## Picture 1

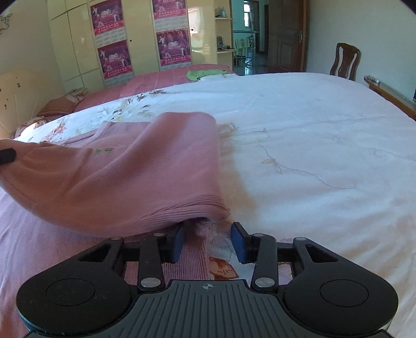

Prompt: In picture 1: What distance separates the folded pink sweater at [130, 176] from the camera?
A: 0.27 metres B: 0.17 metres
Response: B

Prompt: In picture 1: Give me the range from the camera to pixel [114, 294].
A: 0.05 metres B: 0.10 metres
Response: A

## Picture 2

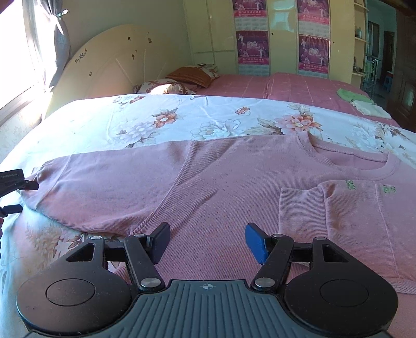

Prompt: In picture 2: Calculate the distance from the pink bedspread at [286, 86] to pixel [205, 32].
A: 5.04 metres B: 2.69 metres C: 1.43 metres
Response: C

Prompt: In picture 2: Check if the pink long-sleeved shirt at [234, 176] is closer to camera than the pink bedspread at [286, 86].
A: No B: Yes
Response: B

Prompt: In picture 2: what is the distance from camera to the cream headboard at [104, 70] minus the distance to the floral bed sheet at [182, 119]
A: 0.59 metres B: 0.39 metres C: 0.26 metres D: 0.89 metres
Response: A

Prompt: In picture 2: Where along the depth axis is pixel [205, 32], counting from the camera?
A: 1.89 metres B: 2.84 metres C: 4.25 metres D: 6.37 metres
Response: A

